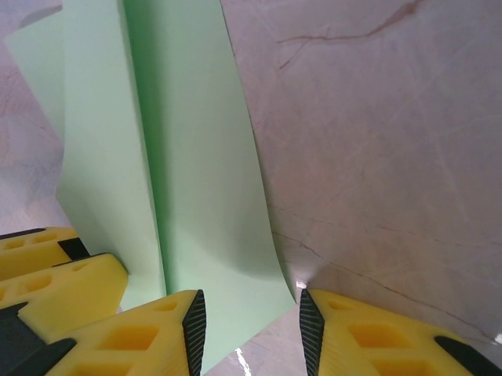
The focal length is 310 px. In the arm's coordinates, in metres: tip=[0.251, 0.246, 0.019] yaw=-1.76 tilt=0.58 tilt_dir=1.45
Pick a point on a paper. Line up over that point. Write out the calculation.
Paper: at (103, 195)
Where the gripper would land: (268, 284)
Gap right in the picture ≈ -0.070 m
Gap up in the picture ≈ 0.016 m
Picture right, in the arm's axes = (cos(yaw), sin(yaw)) = (cos(-1.76), sin(-1.76)) = (-0.188, -0.982)
Picture up, in the arm's axes = (-sin(yaw), cos(yaw)) = (0.982, -0.188)
Move = gap right · picture right + gap up · picture up = -0.070 · (-0.188, -0.982) + 0.016 · (0.982, -0.188) = (0.029, 0.066) m
Goal = tip + move = (0.251, 0.246) + (0.029, 0.066) = (0.280, 0.312) m
Length of the move = √(0.029² + 0.066²) = 0.072 m
Already lined up (within 0.02 m)? 0.072 ≥ 0.02, so no
